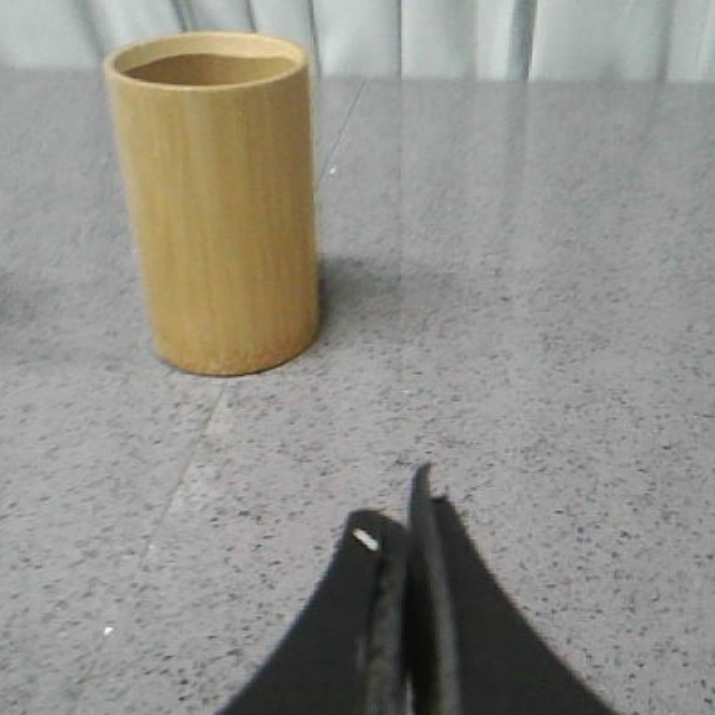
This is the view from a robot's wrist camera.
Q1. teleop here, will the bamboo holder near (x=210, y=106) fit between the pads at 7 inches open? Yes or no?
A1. yes

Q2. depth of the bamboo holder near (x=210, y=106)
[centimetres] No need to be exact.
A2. 33 centimetres

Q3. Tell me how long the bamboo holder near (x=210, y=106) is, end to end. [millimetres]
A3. 149 millimetres

